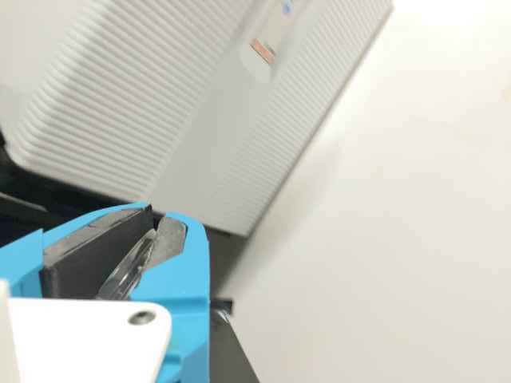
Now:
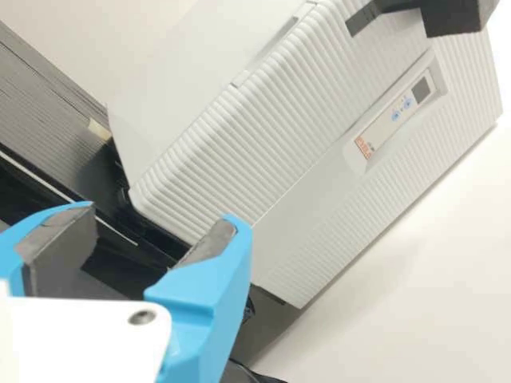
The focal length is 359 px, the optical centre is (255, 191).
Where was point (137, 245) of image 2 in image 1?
[47, 210]
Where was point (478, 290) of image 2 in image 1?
[398, 170]
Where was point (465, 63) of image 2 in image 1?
out of view
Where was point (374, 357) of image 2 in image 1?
[317, 258]
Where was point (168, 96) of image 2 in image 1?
[33, 36]
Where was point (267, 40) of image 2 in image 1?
out of view
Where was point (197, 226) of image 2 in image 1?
[99, 170]
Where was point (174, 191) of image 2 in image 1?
[56, 135]
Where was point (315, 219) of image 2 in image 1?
[232, 139]
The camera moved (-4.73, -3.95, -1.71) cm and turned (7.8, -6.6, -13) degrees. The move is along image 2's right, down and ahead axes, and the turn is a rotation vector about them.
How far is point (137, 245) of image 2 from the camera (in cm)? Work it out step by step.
In image 1: (47, 210)
Lens distortion: small
Without the rotation = (47, 210) rotated by (-7.8, 6.6, 13) degrees = (93, 216)
Parallax in x = 93 - 137 = -44 px
Pixels from centre = 93 - 255 = -162 px
Depth = (focal length × move right - pixels from centre × move ahead) / parallax = (359 × (-4.73) - (-162) × (-1.71)) / (-44) = (-1698.07 - 277.02) / (-44) = -1975.09 / (-44) = 44.9 cm
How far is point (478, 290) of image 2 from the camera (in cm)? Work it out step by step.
In image 1: (398, 170)
Lens distortion: small
Without the rotation = (398, 170) rotated by (-7.8, 6.6, 13) degrees = (445, 259)
Parallax in x = 445 - 478 = -33 px
Pixels from centre = 445 - 255 = 190 px
Depth = (focal length × move right - pixels from centre × move ahead) / parallax = (359 × (-4.73) - 190 × (-1.71)) / (-33) = (-1698.07 - (-324.9)) / (-33) = -1373.17 / (-33) = 41.6 cm
